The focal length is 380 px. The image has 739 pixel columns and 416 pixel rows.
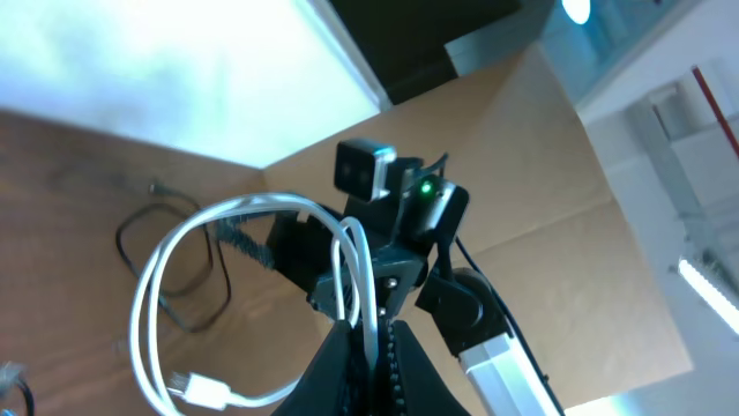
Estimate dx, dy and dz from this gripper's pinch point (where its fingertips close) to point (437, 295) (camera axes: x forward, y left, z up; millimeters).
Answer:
(229, -57, -41)

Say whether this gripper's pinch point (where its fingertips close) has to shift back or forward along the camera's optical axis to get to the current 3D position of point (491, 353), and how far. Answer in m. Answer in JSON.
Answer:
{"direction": "forward", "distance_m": 0.224}

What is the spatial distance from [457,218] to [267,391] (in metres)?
0.542

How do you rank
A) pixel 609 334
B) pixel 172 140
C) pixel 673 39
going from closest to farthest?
pixel 172 140, pixel 609 334, pixel 673 39

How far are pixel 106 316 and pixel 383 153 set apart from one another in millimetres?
418

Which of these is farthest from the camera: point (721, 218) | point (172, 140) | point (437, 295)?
point (721, 218)

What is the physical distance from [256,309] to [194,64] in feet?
1.539

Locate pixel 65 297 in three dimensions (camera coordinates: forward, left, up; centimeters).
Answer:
(42.0, 34.7, -10.1)

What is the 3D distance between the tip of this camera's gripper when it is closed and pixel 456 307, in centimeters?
24.1

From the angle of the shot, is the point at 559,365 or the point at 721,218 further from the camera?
the point at 721,218

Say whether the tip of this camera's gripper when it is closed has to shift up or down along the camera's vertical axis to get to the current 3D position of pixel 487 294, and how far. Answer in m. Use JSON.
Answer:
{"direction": "down", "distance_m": 0.042}

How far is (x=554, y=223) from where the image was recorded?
0.836 meters

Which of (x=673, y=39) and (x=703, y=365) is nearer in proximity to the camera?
(x=673, y=39)

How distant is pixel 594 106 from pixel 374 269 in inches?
104.36

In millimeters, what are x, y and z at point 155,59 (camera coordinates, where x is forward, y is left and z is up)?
(459, 268, 184)

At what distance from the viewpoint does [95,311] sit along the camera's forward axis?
1.458 ft

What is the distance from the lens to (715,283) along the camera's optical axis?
107.26 inches

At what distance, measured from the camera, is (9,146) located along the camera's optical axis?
428mm

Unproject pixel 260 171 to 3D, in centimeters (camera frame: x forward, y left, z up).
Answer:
(100.7, 30.0, 9.9)

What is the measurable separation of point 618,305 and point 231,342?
785 millimetres

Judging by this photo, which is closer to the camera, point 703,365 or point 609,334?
point 609,334

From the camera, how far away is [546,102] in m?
0.859

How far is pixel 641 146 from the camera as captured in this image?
291.6 centimetres

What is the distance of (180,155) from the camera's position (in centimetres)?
71.6

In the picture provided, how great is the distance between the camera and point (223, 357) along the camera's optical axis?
0.613 m

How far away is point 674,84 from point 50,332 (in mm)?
3627

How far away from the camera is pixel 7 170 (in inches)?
16.34
